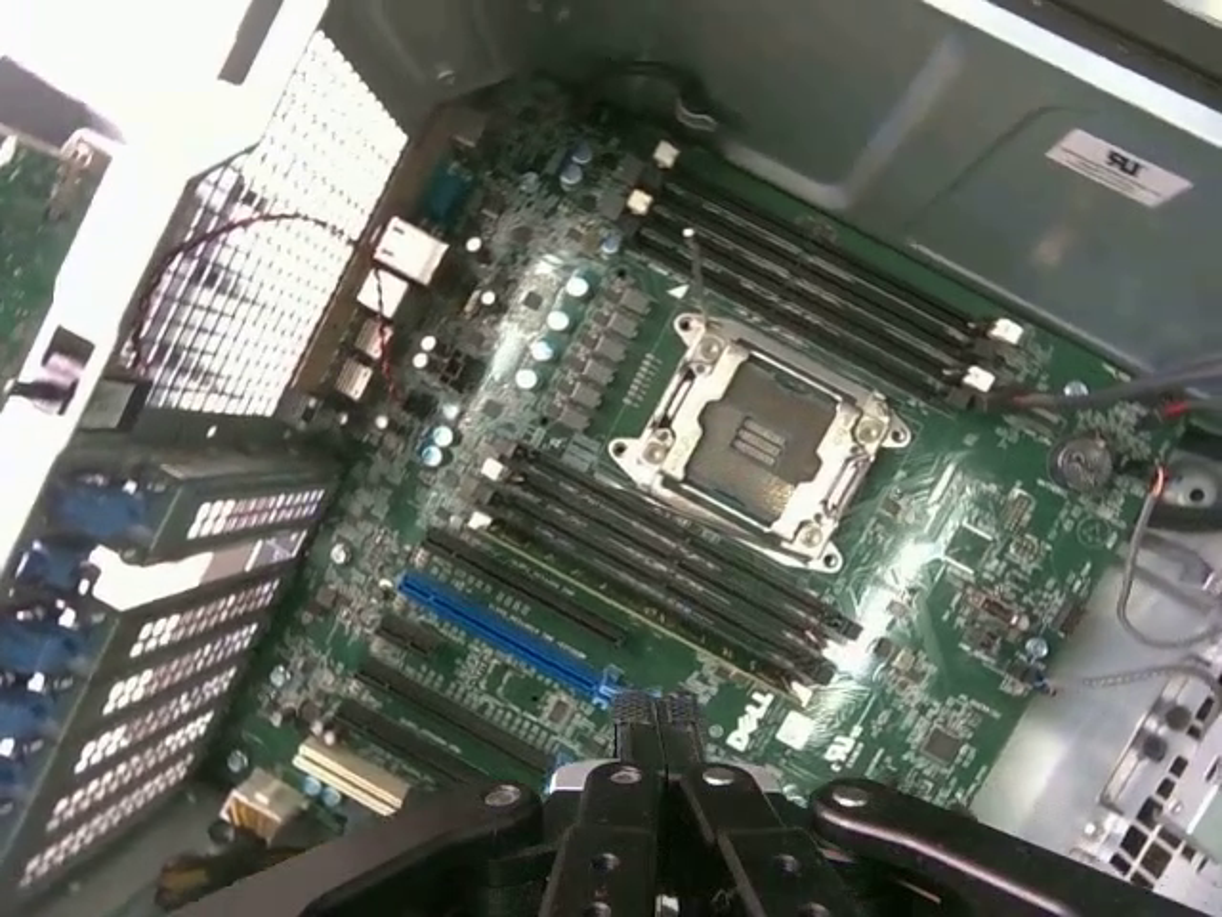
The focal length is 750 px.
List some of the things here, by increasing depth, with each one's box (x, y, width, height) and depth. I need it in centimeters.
- red black wire: [128, 212, 269, 187], 17.7 cm
- black PCIe slot: [661, 172, 315, 174], 29.3 cm
- black PCIe slot: [634, 225, 317, 174], 29.3 cm
- black PCIe slot: [649, 203, 319, 173], 29.5 cm
- blue PCIe slot: [399, 571, 220, 132], 29.6 cm
- black PCIe slot: [516, 468, 311, 168], 29.6 cm
- silver CPU socket: [609, 313, 302, 260], 29.8 cm
- black RAM slot: [493, 491, 336, 183], 29.8 cm
- black PCIe slot: [426, 531, 202, 117], 29.9 cm
- green motherboard: [218, 88, 952, 726], 29.9 cm
- white PCI slot: [292, 737, 119, 79], 29.9 cm
- black RAM slot: [374, 613, 69, 44], 30.0 cm
- black PCIe slot: [493, 493, 341, 191], 30.1 cm
- black PCIe slot: [510, 447, 351, 193], 30.3 cm
- black RAM slot: [491, 512, 343, 178], 30.3 cm
- black PCIe slot: [334, 699, 149, 84], 30.4 cm
- black PCIe slot: [357, 657, 195, 117], 30.9 cm

